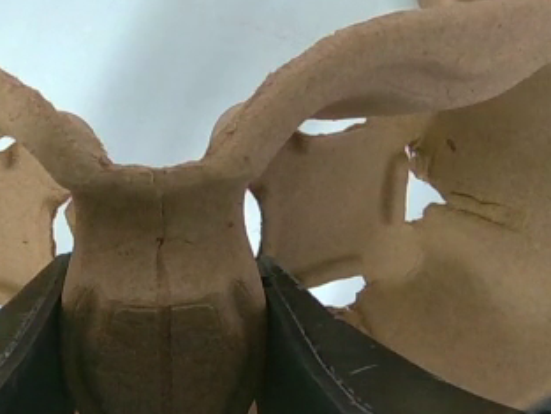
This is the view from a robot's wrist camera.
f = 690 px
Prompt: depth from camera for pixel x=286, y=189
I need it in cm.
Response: That's 16.1 centimeters.

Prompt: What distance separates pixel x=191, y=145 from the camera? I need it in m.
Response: Depth: 0.383 meters.

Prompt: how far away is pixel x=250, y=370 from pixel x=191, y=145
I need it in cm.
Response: Straight line: 27.6 centimeters.

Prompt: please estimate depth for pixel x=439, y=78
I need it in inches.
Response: 4.8 inches, roughly.

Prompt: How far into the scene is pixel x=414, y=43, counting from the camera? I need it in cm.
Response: It's 11.6 centimeters away.

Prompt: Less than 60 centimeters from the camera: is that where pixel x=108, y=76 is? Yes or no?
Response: yes

